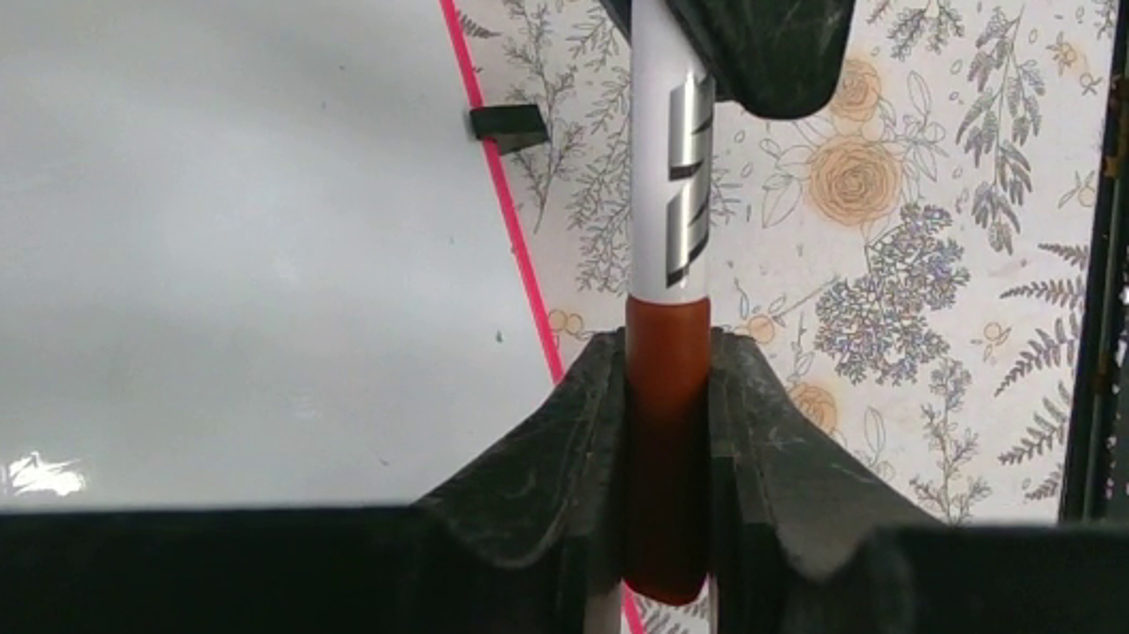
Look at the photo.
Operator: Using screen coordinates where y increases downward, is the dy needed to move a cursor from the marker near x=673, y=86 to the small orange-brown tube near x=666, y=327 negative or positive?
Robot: Positive
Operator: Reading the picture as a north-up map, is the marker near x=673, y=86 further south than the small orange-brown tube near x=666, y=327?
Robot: No
